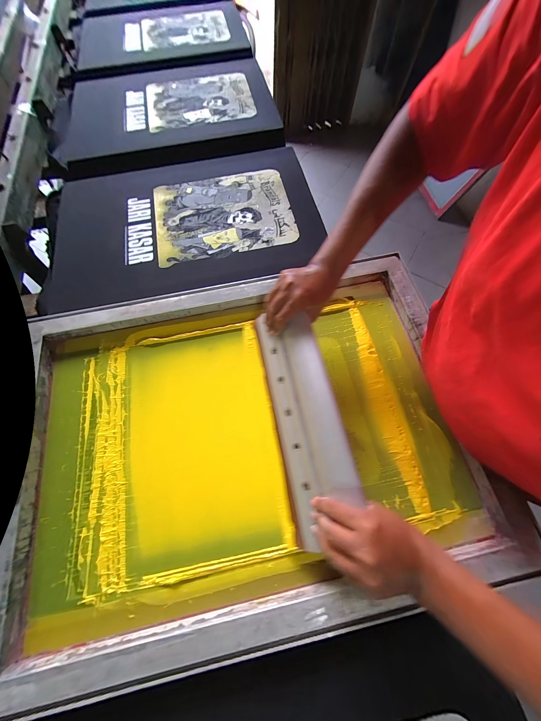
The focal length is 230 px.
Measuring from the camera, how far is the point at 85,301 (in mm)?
479

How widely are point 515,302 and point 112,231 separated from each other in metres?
0.703

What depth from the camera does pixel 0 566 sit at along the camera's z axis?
30.0 centimetres

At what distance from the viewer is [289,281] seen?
1.080 ft

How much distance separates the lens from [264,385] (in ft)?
1.266

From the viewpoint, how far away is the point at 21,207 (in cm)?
53.6

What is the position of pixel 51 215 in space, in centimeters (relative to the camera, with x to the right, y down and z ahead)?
(-54.0, -35.8, 57.1)

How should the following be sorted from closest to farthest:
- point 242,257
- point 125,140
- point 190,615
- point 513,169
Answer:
point 513,169
point 190,615
point 242,257
point 125,140

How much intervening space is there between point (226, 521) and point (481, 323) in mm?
398

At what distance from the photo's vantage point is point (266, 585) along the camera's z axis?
31.0 centimetres

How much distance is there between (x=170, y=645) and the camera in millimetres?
272

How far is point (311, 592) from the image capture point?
0.963 ft

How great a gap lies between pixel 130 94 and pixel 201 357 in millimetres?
901

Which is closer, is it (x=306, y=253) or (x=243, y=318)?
(x=243, y=318)

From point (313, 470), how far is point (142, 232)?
60.2cm

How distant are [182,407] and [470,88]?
495mm

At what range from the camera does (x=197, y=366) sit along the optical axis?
1.352 feet

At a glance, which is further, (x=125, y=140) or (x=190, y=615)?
(x=125, y=140)

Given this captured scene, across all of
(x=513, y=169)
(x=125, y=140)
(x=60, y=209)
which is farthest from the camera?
(x=125, y=140)

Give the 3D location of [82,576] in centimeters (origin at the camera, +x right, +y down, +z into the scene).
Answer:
(-25.6, 29.3, 31.4)

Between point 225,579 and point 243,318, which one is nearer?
point 225,579

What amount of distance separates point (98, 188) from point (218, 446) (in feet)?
2.287

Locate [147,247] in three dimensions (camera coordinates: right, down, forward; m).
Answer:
(-0.273, -0.251, 0.514)
